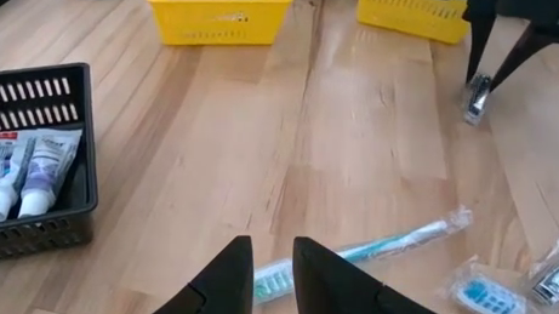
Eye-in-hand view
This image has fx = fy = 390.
Do you know how far the fingertips are from the toothbrush @ (363, 256), in mm? Roughly is fine.
182
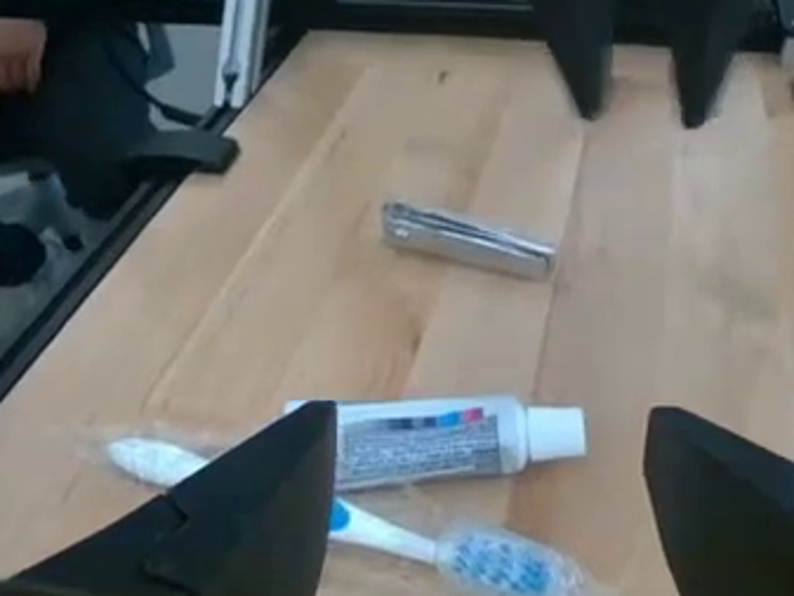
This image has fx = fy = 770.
Do you know how far the fingertips are from the silver nail clipper, in mm? Roughly is fine.
222
